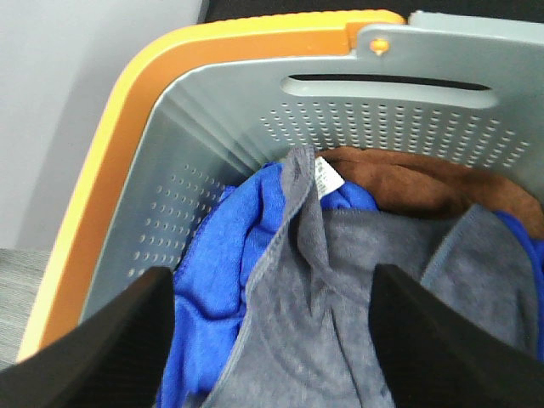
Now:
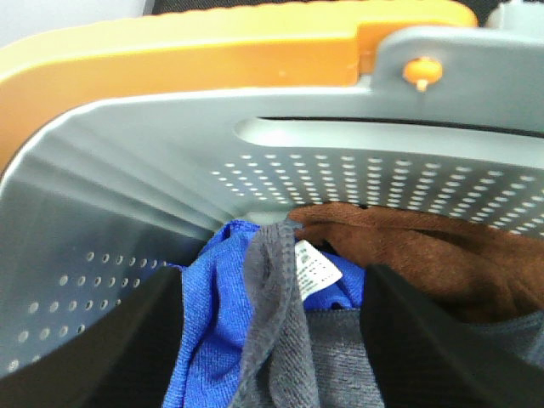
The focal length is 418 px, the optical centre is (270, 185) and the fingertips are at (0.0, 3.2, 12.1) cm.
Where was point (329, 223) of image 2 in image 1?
[339, 160]
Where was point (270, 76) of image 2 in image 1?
[302, 49]
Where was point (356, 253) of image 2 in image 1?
[357, 179]
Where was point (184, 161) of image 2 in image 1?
[246, 108]
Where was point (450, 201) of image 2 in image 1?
[419, 141]
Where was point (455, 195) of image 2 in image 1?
[420, 134]
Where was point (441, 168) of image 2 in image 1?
[406, 111]
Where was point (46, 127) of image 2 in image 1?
[177, 79]
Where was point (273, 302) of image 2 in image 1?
[300, 190]
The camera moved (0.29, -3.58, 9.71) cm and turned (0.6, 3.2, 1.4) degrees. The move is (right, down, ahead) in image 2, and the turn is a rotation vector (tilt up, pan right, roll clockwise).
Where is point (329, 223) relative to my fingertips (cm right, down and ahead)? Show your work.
In image 1: (339, 160)
Lens distortion: small
With the camera's turn undone = (339, 160) rotated by (-0.6, -3.2, -1.4) degrees = (315, 163)
Shift in y = 163 − 223 = -60 px
Pixels from centre = 163 − 185 = -22 px
Depth = (focal length × move down − pixels from centre × move ahead) / shift = (418 × (-3.58) − (-22) × 9.71) / (-60) = (-1496.44 − (-213.62)) / (-60) = -1282.82 / (-60) = 21.4 cm
Right of the camera = (x − centre x) × depth / focal length = (329 − 270) × 21.4 / 418 = 3.0 cm
Down from the camera = (y − centre y) × depth / focal length = (223 − 185) × 21.4 / 418 = 1.9 cm
From the fingertips = (right, down, depth) − fingertips = (3.0, 1.9, 21.4) − (0.0, 3.2, 12.1) = (3.0, -1.3, 9.3) cm
Would closing now pinch that exact spot? no
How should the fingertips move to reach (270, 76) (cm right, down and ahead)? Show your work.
In image 1: (302, 49)
Lens distortion: small
With the camera's turn undone = (302, 49) rotated by (-0.6, -3.2, -1.4) degrees = (275, 54)
Shift in y = 54 − 76 = -22 px
Pixels from centre = 54 − 185 = -131 px
Depth = (focal length × move down − pixels from centre × move ahead) / shift = (418 × (-3.58) − (-131) × 9.71) / (-22) = (-1496.44 − (-1272.01)) / (-22) = -224.43 / (-22) = 10.2 cm
Right of the camera = (x − centre x) × depth / focal length = (270 − 270) × 10.2 / 418 = 0.0 cm
Down from the camera = (y − centre y) × depth / focal length = (76 − 185) × 10.2 / 418 = -2.7 cm
From the fingertips = (right, down, depth) − fingertips = (0.0, -2.7, 10.2) − (0.0, 3.2, 12.1) = (0.0, -5.9, -1.9) cm
Would closing now pinch that exact spot? no
